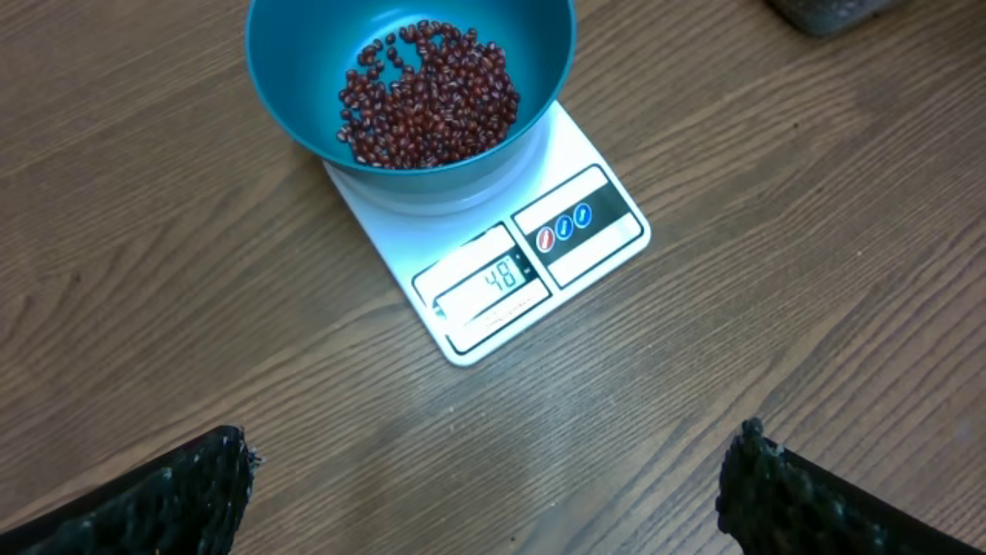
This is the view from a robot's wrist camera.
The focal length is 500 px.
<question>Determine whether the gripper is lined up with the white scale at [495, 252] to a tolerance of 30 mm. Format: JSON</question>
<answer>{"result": false}</answer>
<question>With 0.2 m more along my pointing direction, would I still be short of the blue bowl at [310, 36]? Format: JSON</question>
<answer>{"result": true}</answer>
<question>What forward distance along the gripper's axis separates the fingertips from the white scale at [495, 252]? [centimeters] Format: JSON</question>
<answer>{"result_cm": 21.5}</answer>
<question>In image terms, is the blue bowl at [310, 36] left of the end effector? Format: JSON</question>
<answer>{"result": true}</answer>
